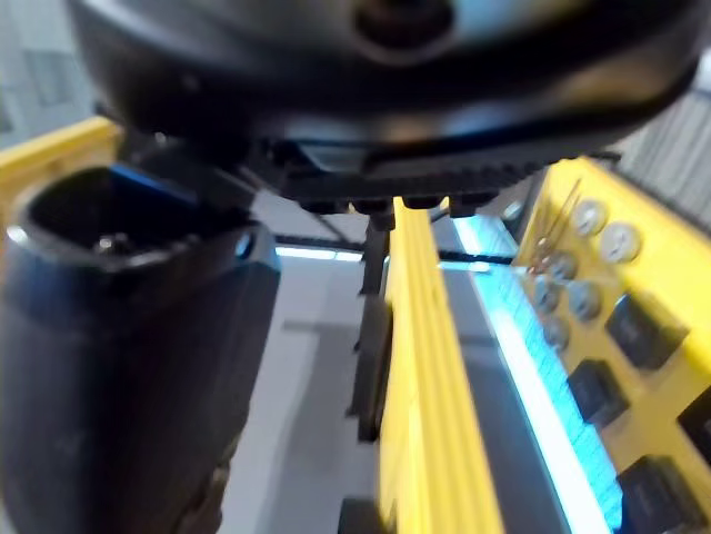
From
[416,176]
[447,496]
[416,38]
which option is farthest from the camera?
[447,496]

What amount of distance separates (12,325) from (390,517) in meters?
0.294

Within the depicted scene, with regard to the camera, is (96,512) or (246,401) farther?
(246,401)

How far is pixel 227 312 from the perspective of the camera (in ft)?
0.198

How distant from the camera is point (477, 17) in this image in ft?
0.133

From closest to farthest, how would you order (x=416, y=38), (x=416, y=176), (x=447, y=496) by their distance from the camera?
1. (x=416, y=38)
2. (x=416, y=176)
3. (x=447, y=496)

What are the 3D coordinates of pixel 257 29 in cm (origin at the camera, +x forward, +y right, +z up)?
(4.2, -1.4, 3.1)

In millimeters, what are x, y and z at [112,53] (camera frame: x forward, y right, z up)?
(46, -35, 30)

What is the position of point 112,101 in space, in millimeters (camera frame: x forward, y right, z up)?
(52, -40, 27)

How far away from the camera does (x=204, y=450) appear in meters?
0.065

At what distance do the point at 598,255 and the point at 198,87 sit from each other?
35.84 inches

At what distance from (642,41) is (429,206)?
58mm

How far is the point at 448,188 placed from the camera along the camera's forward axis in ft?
0.225

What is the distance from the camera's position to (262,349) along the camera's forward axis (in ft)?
0.245

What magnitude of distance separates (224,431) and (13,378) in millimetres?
36

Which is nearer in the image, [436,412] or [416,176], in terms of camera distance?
[416,176]

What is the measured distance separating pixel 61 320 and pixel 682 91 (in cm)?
9.4

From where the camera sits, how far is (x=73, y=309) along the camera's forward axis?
0.141 ft

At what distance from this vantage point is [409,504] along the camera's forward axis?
21.2cm

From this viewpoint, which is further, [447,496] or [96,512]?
[447,496]

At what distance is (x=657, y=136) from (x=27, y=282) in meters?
1.303

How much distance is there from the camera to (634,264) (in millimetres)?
667

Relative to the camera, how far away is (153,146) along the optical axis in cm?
5.4
